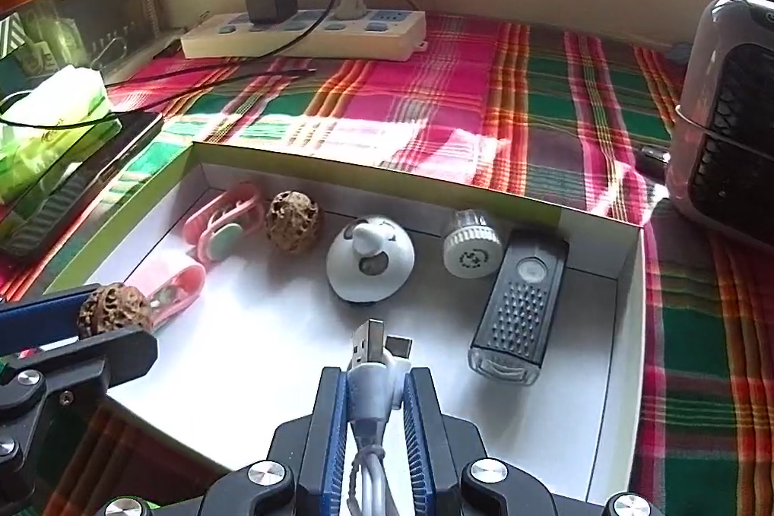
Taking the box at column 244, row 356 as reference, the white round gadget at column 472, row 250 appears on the right side in the photo.
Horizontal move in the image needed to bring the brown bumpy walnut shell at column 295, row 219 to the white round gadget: right.
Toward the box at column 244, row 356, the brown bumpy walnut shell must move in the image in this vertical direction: down.
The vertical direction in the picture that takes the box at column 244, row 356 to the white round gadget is up.
